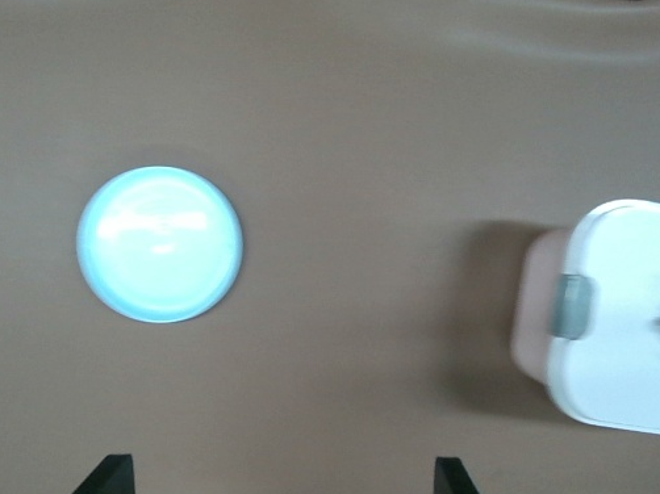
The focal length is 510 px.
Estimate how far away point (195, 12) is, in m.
0.607
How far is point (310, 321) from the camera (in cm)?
64.6
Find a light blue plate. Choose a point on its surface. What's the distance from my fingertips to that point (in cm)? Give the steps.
Where the fingertips would meet: pixel (283, 485), depth ≈ 16.4 cm
Light blue plate: pixel (161, 247), depth ≈ 61.7 cm
Forward = object depth - fingertip depth = 61.7 - 16.4 = 45.3 cm
Right of the fingertips ≈ -17.7 cm
Down from the fingertips ≈ -11.8 cm
Total distance = √(forward² + right² + down²) = √(45.3² + (-17.7)² + (-11.8)²) = 50.0 cm
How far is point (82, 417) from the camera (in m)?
0.626
